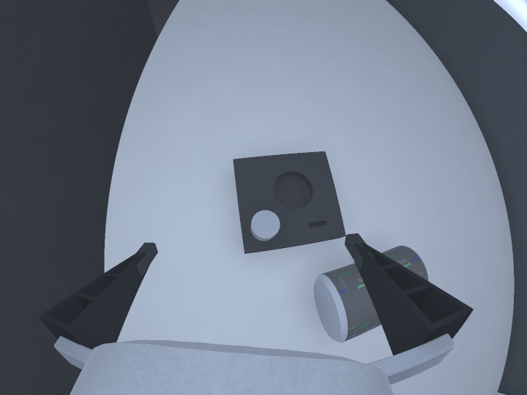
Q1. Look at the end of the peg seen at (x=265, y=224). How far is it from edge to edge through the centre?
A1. about 27 millimetres

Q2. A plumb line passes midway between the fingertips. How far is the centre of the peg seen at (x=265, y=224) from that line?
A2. about 32 millimetres

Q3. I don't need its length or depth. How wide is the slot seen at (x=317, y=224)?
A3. about 6 millimetres

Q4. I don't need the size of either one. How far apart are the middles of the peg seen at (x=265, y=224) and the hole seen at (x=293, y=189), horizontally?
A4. about 54 millimetres

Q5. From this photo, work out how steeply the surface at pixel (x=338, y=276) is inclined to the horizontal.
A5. about 63 deg

